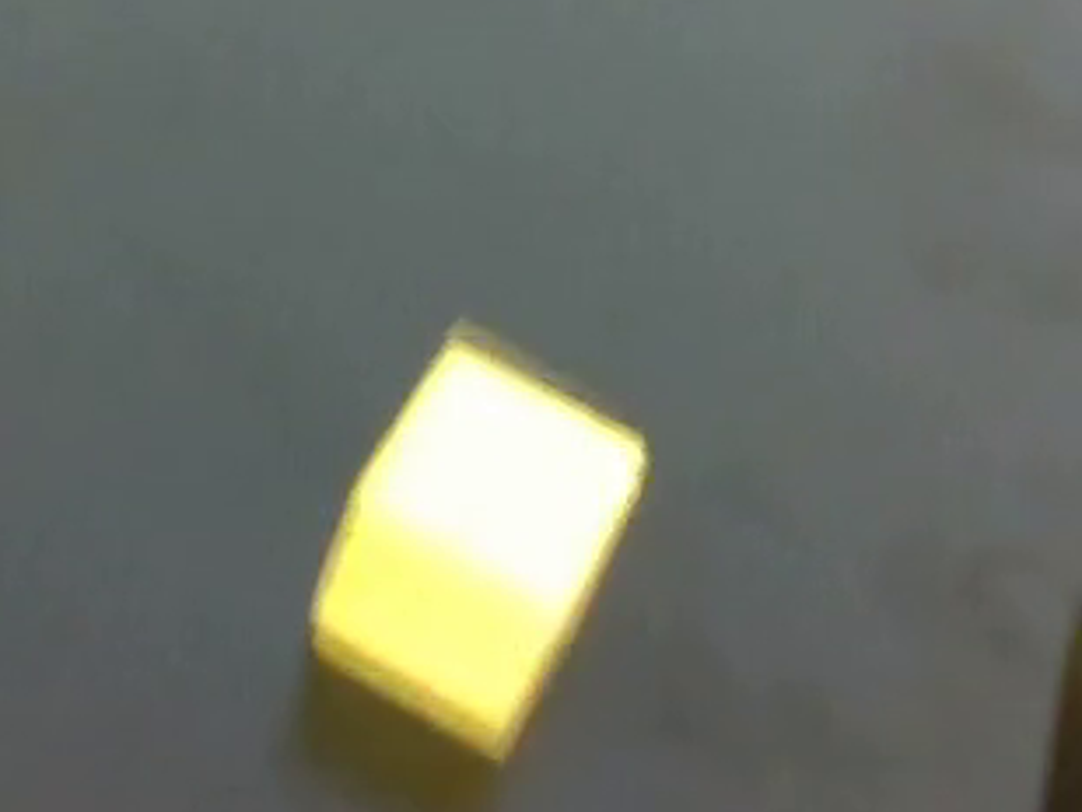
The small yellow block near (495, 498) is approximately 4.0 centimeters in width.
